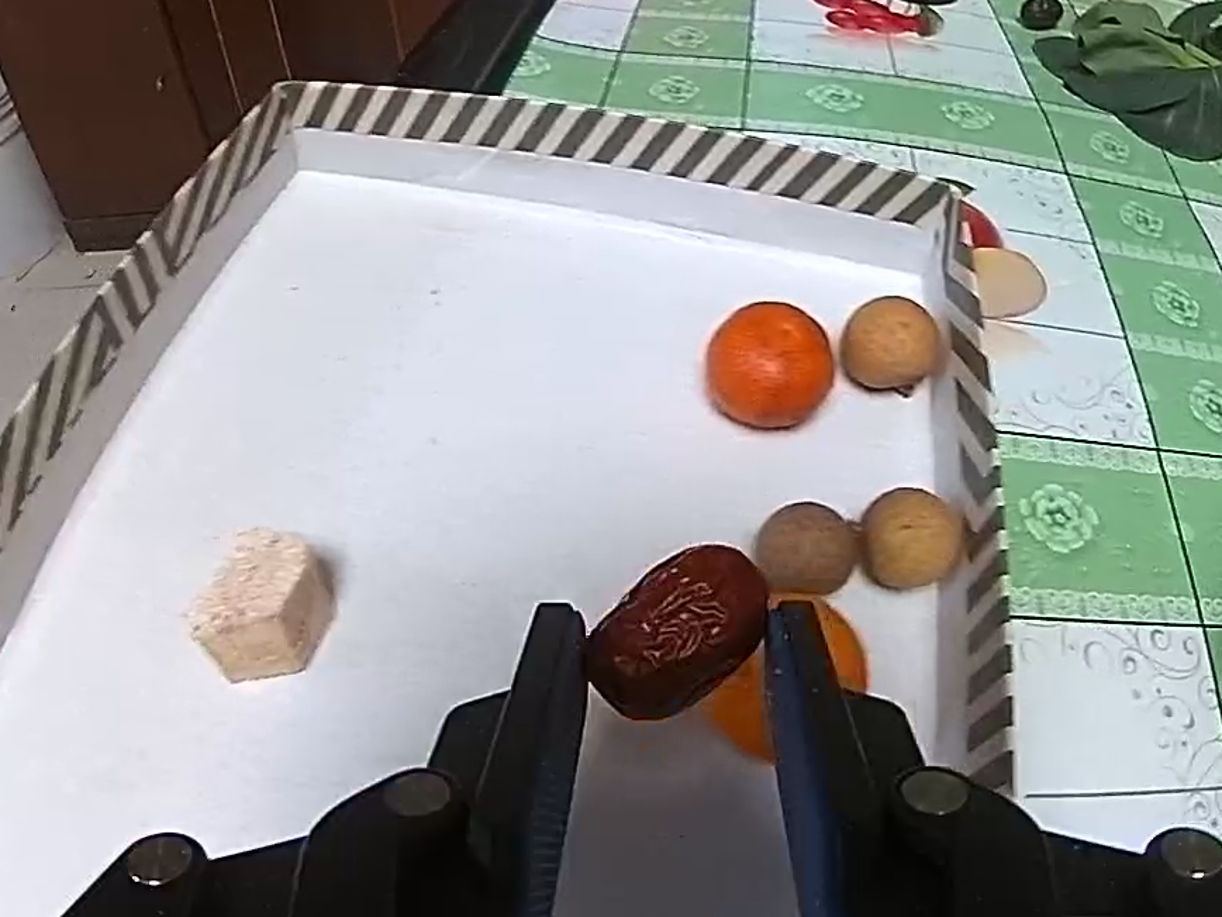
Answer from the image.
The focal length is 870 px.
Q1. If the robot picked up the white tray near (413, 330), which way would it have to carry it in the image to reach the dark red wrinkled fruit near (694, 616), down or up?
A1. Down

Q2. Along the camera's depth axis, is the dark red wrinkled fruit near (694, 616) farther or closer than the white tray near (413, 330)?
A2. Closer

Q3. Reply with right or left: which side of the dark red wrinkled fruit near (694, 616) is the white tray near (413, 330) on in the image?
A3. Left

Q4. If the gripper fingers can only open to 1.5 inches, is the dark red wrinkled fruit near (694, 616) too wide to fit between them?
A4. No

